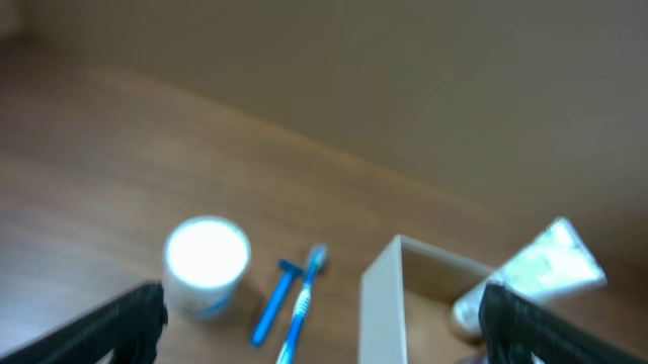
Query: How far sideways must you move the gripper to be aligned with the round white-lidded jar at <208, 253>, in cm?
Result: Left 11.9 cm
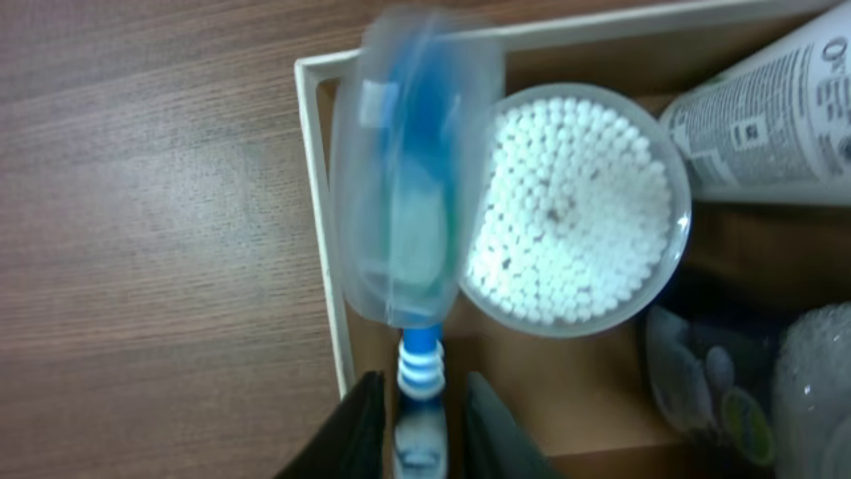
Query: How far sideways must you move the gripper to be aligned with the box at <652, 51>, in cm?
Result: Right 7.7 cm
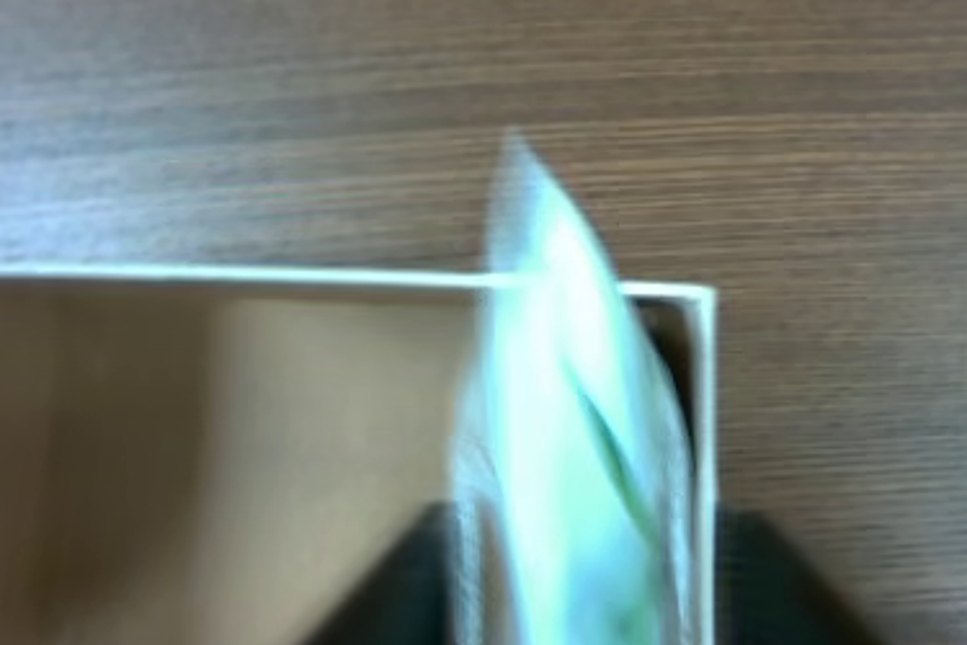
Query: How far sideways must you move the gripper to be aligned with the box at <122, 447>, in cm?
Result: Left 14.3 cm
